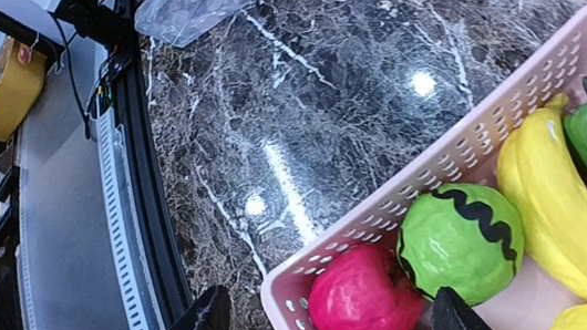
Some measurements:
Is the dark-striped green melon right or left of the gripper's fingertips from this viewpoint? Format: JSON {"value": "right"}
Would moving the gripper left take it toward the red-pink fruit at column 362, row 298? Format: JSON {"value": false}
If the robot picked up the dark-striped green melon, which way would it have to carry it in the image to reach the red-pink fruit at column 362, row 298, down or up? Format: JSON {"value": "down"}
